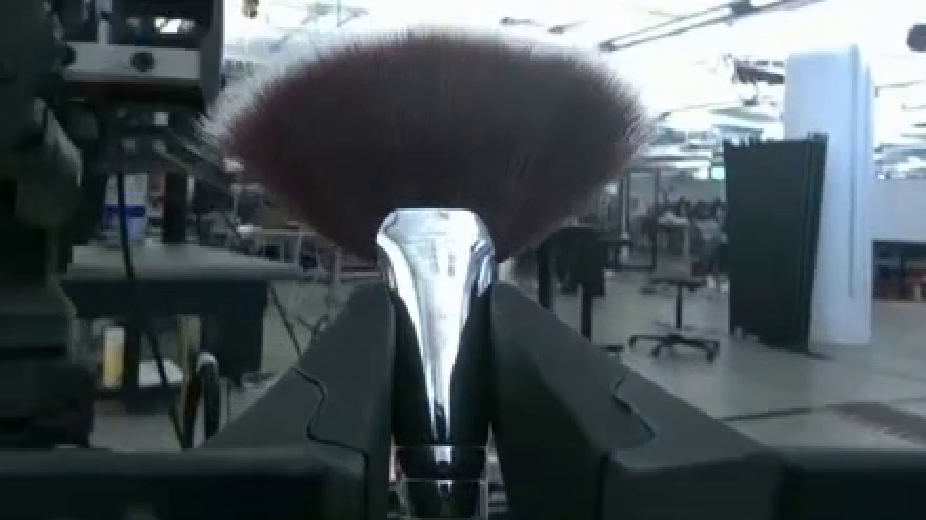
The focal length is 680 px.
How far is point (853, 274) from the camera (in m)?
4.909
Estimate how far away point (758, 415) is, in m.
3.453
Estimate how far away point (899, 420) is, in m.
3.426
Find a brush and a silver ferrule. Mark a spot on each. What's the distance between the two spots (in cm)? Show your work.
Brush: at (428, 137), depth ≈ 11.7 cm
Silver ferrule: at (434, 241), depth ≈ 10.2 cm
Difference in the image plane ≈ 1.7 cm
Depth difference = 11.7 − 10.2 = 1.5 cm
Distance = √(difference in the image plane² + depth difference²) = √(1.7² + 1.5²) = 2.3 cm
